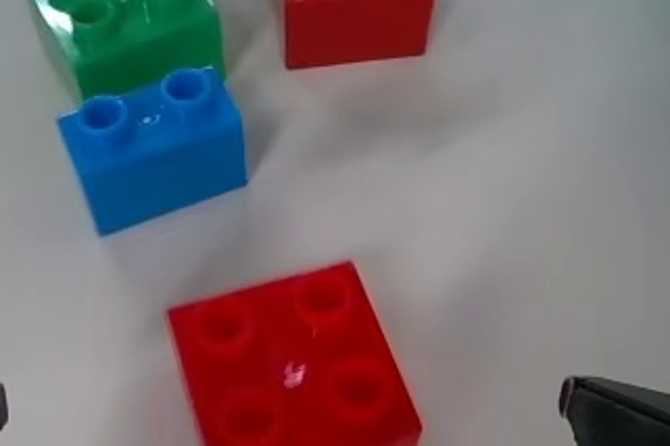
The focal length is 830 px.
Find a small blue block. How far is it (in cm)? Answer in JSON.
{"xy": [151, 149], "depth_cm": 15.3}
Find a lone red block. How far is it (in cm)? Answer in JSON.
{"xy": [293, 384], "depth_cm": 12.4}
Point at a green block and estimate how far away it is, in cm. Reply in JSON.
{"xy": [126, 7], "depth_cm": 17.0}
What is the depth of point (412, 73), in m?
0.19
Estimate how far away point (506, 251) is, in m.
0.16
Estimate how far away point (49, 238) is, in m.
0.17
